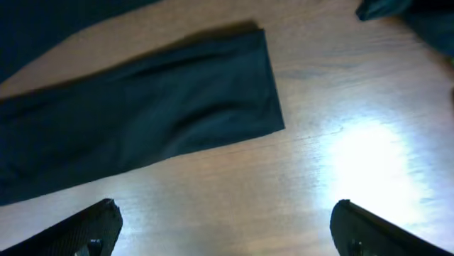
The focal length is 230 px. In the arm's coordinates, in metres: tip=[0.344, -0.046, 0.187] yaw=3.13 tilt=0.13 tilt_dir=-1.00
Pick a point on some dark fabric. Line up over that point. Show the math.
Dark fabric: pixel (185, 102)
Spot straight below the gripper: (237, 106)
Offset right in the image ≈ -0.064 m
Offset up in the image ≈ 0.004 m
Image right, in the arm's axes = (cos(yaw), sin(yaw)) = (cos(3.13), sin(3.13)) = (-1.000, 0.012)
Image up, in the arm's axes = (-sin(yaw), cos(yaw)) = (-0.012, -1.000)
Move = offset right × image right + offset up × image up = -0.064 × (-1.000, 0.012) + 0.004 × (-0.012, -1.000) = (0.064, -0.005) m
New position = tip + move = (0.344, -0.046) + (0.064, -0.005) = (0.408, -0.051) m
Distance to move = √(0.064² + (-0.005)²) = 0.064 m
Lined up to begin with (within 0.02 m)? 0.064 ≥ 0.02, so no
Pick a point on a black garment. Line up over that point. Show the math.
Black garment: pixel (426, 14)
Spot straight below the gripper: (237, 106)
Offset right in the image ≈ 0.159 m
Offset up in the image ≈ 0.094 m
Image right, in the arm's axes = (cos(yaw), sin(yaw)) = (cos(3.13), sin(3.13)) = (-1.000, 0.012)
Image up, in the arm's axes = (-sin(yaw), cos(yaw)) = (-0.012, -1.000)
Move = offset right × image right + offset up × image up = 0.159 × (-1.000, 0.012) + 0.094 × (-0.012, -1.000) = (-0.160, -0.092) m
New position = tip + move = (0.344, -0.046) + (-0.160, -0.092) = (0.184, -0.138) m
Distance to move = √((-0.160)² + (-0.092)²) = 0.185 m
Lined up to begin with (within 0.02 m)? 0.185 ≥ 0.02, so no
